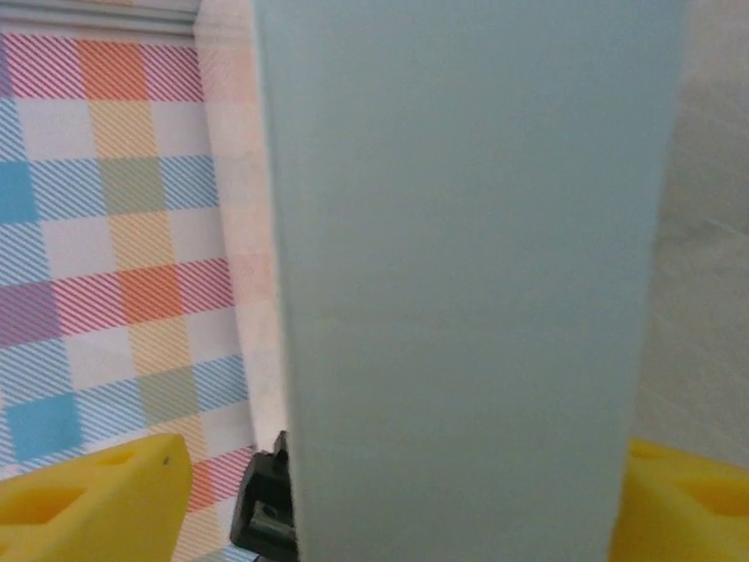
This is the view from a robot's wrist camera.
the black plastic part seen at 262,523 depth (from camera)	17.2 cm
